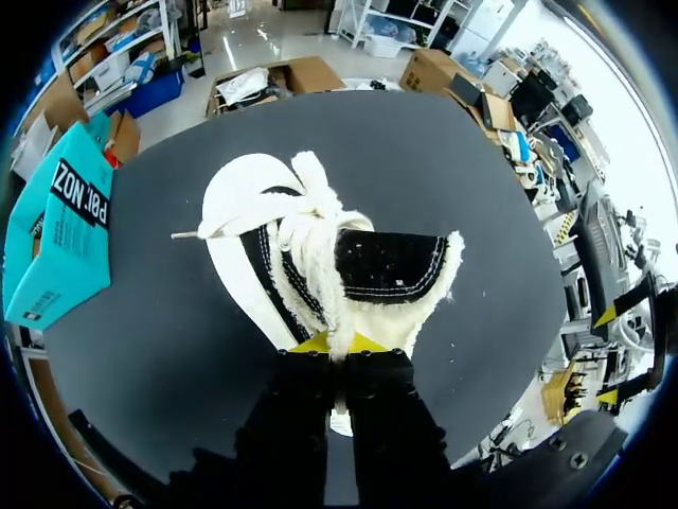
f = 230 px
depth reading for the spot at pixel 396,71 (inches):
72.3
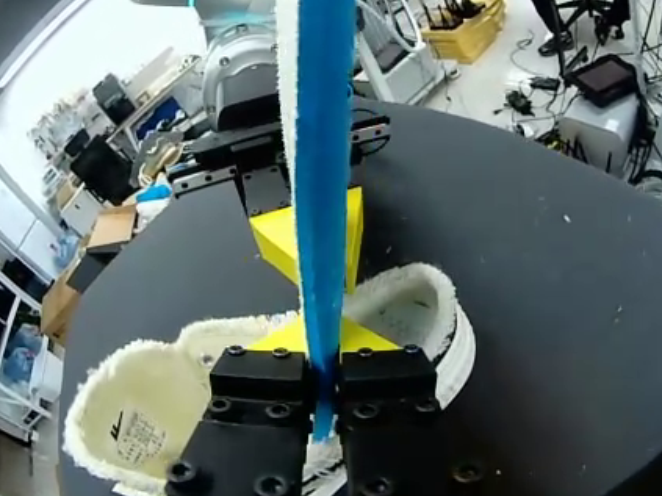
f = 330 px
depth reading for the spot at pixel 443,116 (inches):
12.4
